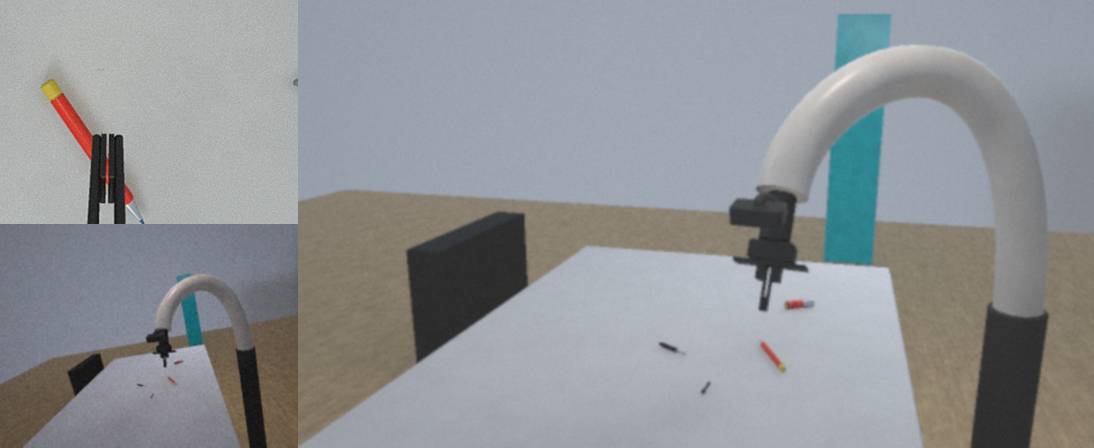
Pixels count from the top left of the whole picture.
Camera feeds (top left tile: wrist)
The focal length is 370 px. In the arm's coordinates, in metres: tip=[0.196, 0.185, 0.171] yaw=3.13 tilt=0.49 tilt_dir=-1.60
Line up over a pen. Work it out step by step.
Pen: pixel (81, 133)
Spot straight below the gripper: (107, 99)
Offset right in the image ≈ -0.014 m
Offset up in the image ≈ -0.017 m
Image right, in the arm's axes = (cos(yaw), sin(yaw)) = (cos(3.13), sin(3.13)) = (-1.000, 0.012)
Image up, in the arm's axes = (-sin(yaw), cos(yaw)) = (-0.012, -1.000)
Move = offset right * image right + offset up * image up = -0.014 * (-1.000, 0.012) + (-0.017) * (-0.012, -1.000) = (0.014, 0.017) m
Target = tip + move = (0.196, 0.185) + (0.014, 0.017) = (0.210, 0.202) m
Length of the move = sqrt(0.014^2 + 0.017^2) = 0.022 m
Lined up to begin with (within 0.02 m)? 0.022 >= 0.02, so no
